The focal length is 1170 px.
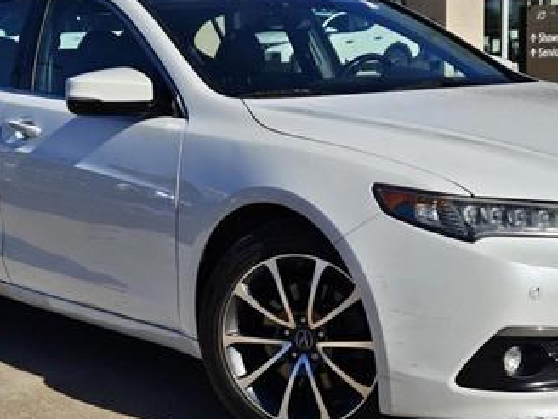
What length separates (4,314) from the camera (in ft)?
20.4

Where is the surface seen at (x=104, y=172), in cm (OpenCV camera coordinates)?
(-67, -14, 454)

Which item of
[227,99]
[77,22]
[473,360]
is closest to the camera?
[473,360]

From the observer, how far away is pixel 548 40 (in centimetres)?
1536

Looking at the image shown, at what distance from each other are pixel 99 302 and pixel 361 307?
4.41ft

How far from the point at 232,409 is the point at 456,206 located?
1.16 meters

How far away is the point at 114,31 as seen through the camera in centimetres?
486

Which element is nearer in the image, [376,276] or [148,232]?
[376,276]

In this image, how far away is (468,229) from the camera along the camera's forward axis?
3.50 metres

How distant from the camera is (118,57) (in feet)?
15.8

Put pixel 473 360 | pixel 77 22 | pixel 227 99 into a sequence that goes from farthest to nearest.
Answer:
pixel 77 22, pixel 227 99, pixel 473 360

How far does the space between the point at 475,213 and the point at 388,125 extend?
23.3 inches

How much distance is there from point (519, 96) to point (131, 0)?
5.30ft

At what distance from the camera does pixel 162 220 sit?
4.30 metres

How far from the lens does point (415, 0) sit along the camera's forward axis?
106 feet

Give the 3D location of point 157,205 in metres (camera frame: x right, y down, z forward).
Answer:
(-0.44, -0.01, 4.32)

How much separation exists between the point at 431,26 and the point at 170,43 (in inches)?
63.3

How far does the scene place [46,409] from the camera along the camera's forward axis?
182 inches

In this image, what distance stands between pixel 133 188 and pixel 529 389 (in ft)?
5.59

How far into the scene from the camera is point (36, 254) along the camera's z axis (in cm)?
498

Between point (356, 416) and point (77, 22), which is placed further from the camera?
point (77, 22)

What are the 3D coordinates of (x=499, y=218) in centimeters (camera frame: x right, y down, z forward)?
(66, 3, 350)

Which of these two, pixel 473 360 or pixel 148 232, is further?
pixel 148 232
